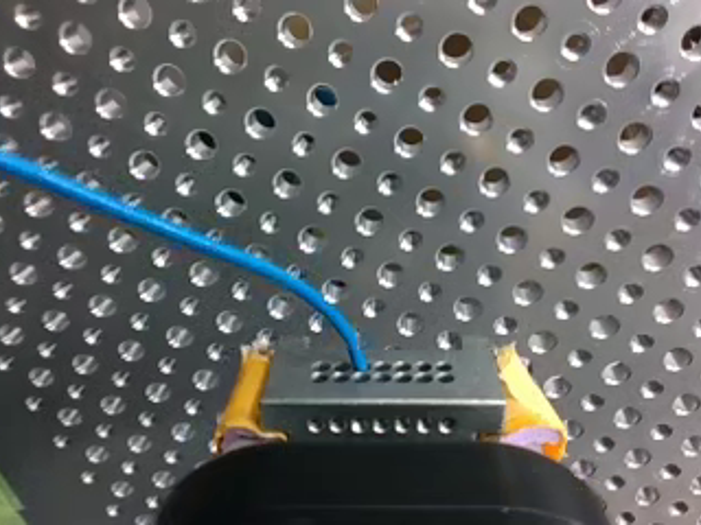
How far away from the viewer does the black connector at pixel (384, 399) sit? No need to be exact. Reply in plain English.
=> Estimated at 107 millimetres.
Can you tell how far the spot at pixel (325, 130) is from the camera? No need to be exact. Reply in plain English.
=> 197 millimetres.
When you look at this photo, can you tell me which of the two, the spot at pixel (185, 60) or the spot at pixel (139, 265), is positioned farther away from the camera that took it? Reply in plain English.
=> I'd go with the spot at pixel (139, 265).
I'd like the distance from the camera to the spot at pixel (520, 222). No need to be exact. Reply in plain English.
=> Somewhere near 202 millimetres.
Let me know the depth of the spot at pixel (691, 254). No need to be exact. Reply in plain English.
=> It's about 201 millimetres away.
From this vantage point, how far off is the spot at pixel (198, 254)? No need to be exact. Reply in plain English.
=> That's 220 millimetres.
